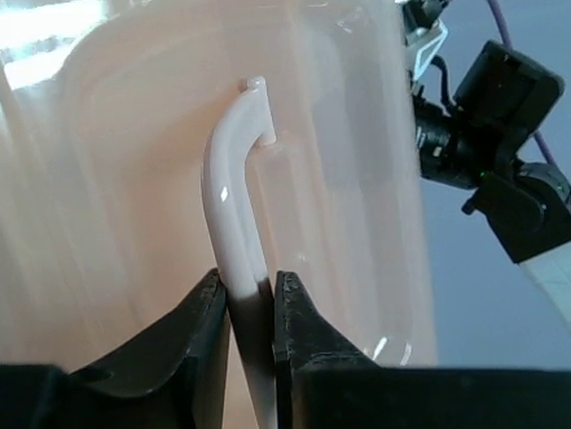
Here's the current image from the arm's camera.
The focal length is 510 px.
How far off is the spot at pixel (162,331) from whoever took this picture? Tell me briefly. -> I'd estimate 9.5 centimetres.
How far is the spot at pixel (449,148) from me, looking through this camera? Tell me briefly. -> I'd estimate 40.5 centimetres.
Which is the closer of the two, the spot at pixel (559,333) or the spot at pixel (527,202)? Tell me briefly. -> It's the spot at pixel (527,202).
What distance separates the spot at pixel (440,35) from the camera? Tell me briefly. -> It's about 39.2 centimetres away.
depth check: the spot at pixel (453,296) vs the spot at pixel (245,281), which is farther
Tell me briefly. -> That would be the spot at pixel (453,296).
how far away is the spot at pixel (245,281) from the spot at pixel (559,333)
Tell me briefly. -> Roughly 72.7 centimetres in a straight line.
